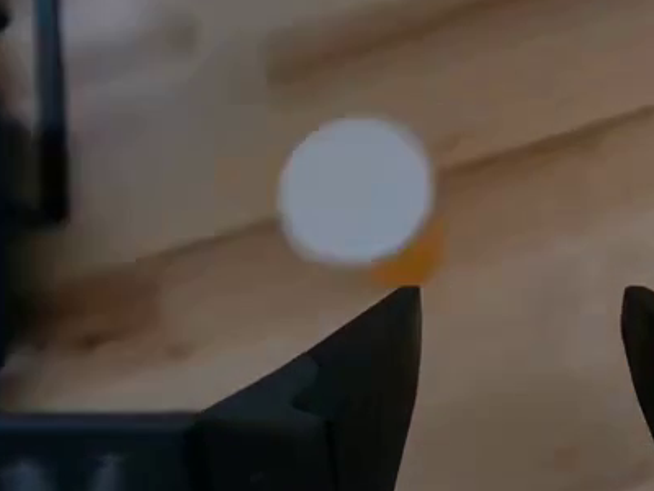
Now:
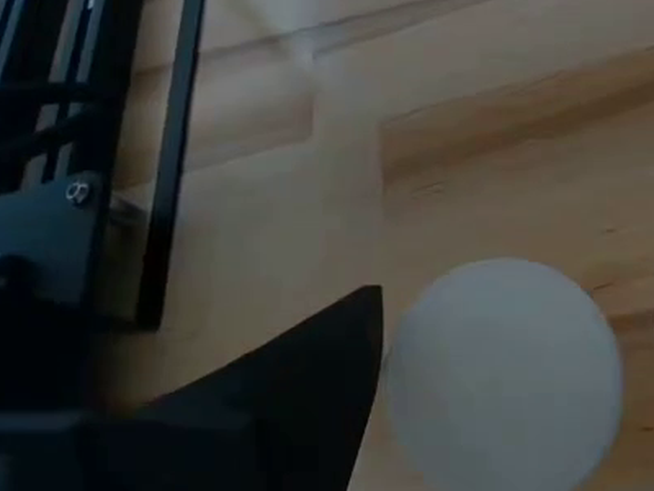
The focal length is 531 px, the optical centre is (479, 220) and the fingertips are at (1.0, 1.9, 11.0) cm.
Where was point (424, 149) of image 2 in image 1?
[298, 61]
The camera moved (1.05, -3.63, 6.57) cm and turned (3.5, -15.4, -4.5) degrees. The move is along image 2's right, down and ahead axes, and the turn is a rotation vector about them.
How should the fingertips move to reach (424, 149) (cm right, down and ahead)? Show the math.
Match in image 1: (298, 61)
Lens distortion: small
Without the rotation = (298, 61) rotated by (-3.5, 15.4, 4.5) degrees = (460, 95)
Parallax in y = 95 - 149 = -54 px
Pixels from centre = 95 - 220 = -125 px
Depth = (focal length * move down - pixels from centre * move ahead) / parallax = (531 * (-3.63) - (-125) * 6.57) / (-54) = (-1927.53 - (-821.25)) / (-54) = -1106.28 / (-54) = 20.5 cm
Right of the camera = (x - centre x) * depth / focal length = (424 - 479) * 20.5 / 531 = -2.1 cm
Down from the camera = (y - centre y) * depth / focal length = (149 - 220) * 20.5 / 531 = -2.7 cm
Offset = (right, down, depth) - fingertips = (-2.1, -2.7, 20.5) - (1.0, 1.9, 11.0) = (-3.1, -4.6, 9.5) cm
If I closed now, would that point be between the fingertips? no
